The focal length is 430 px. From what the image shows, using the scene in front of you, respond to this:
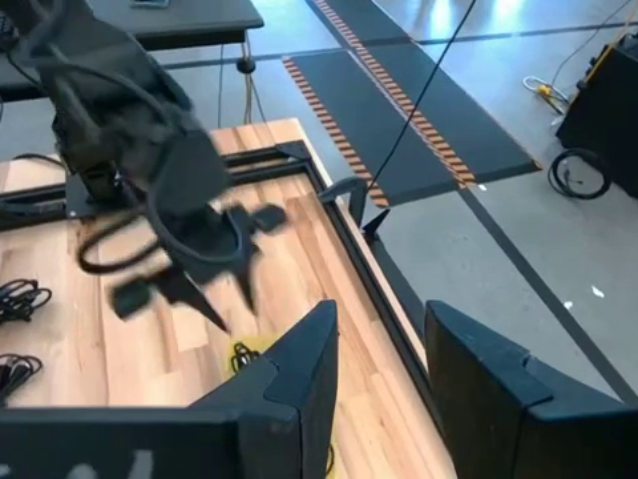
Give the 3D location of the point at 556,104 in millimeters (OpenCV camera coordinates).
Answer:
(1635, -930, 2880)

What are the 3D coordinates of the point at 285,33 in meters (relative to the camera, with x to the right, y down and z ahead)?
(-0.246, -1.516, 3.210)

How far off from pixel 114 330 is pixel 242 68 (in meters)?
1.048

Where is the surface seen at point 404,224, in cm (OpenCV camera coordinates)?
(40.5, -7.2, 202.2)

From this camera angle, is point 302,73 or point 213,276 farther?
point 302,73

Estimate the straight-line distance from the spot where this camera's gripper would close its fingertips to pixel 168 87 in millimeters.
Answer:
331

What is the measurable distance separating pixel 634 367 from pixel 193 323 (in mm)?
1750

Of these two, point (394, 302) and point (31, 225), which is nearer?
point (394, 302)

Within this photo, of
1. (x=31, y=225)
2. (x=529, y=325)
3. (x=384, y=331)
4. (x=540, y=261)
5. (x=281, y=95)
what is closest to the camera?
(x=384, y=331)

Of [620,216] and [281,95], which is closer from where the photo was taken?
[620,216]

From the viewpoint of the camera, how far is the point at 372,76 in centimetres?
290.6

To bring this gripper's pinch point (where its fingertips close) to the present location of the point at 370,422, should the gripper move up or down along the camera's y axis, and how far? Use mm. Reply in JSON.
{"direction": "down", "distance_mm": 224}

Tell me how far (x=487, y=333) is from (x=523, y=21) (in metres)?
4.547

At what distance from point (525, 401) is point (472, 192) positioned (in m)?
2.303

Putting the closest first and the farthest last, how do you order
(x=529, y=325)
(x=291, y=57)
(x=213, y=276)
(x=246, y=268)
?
(x=213, y=276) < (x=246, y=268) < (x=529, y=325) < (x=291, y=57)

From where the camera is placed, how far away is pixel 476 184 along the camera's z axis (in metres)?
2.256

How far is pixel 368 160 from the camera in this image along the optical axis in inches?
91.34

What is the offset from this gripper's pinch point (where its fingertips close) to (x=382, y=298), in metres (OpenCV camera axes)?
(0.085, 0.075, 0.579)

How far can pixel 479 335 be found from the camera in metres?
0.081

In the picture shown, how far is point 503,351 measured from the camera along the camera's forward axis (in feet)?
0.242

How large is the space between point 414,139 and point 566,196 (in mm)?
889

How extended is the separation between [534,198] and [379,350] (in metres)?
1.932

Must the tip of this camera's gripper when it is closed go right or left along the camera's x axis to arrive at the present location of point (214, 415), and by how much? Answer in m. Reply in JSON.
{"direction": "left", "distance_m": 0.025}

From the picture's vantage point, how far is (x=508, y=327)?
66.43 inches

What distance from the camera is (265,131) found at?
0.952 metres

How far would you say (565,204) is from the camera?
2210 mm

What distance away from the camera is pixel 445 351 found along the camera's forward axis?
3.48 inches
